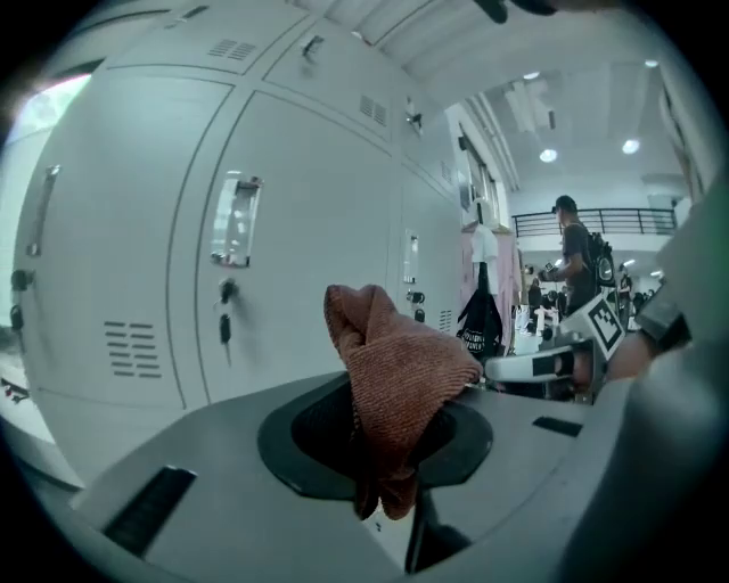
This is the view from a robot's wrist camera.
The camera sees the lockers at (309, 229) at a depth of 20.7 centimeters.
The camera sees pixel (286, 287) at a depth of 19.6 centimeters.
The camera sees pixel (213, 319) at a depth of 14.8 centimeters.
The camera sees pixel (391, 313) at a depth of 10.2 centimeters.
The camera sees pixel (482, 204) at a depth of 103.6 centimeters.
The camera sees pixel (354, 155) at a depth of 23.9 centimeters.
